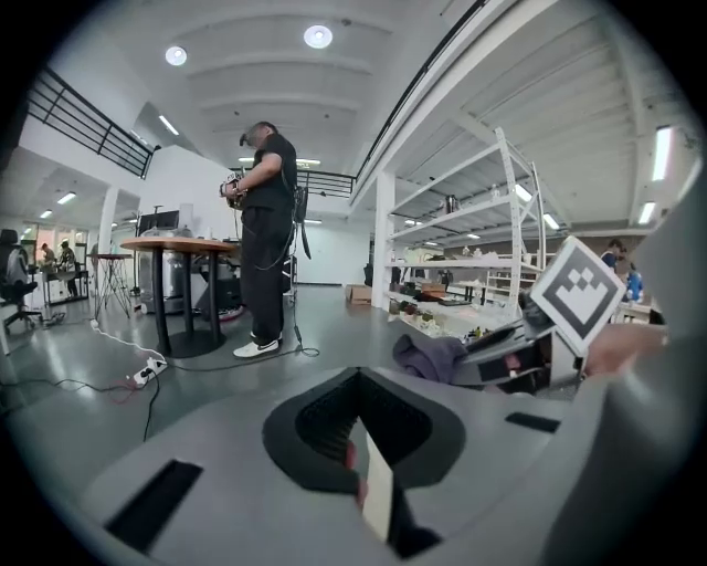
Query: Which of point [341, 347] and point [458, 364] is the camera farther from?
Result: point [341, 347]
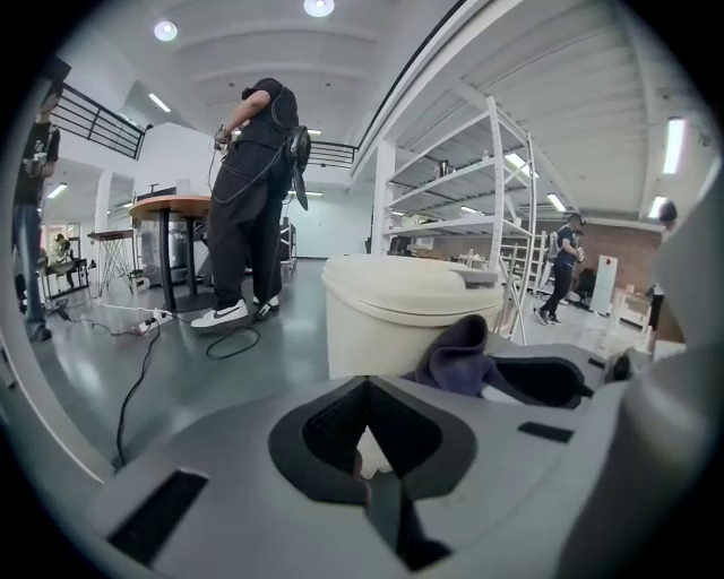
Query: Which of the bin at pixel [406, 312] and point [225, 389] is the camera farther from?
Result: point [225, 389]
